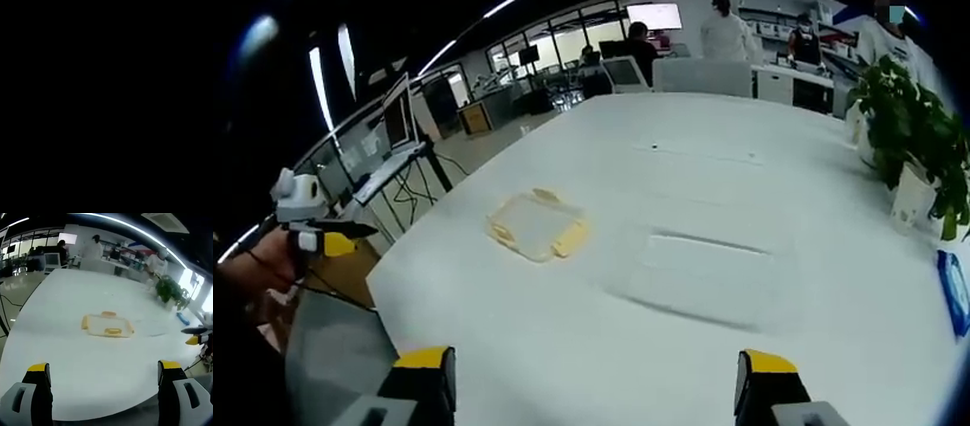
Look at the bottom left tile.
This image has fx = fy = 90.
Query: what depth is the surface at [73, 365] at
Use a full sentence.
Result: Along the camera's viewing axis, the surface at [73, 365] is 21.8 cm out.
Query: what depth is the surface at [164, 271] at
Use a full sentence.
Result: Along the camera's viewing axis, the surface at [164, 271] is 138.0 cm out.
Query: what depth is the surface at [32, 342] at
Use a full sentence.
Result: Along the camera's viewing axis, the surface at [32, 342] is 21.7 cm out.
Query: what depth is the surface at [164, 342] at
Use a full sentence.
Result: Along the camera's viewing axis, the surface at [164, 342] is 38.2 cm out.
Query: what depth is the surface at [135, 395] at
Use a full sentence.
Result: Along the camera's viewing axis, the surface at [135, 395] is 18.5 cm out.
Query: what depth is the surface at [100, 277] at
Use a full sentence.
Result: Along the camera's viewing axis, the surface at [100, 277] is 86.7 cm out.
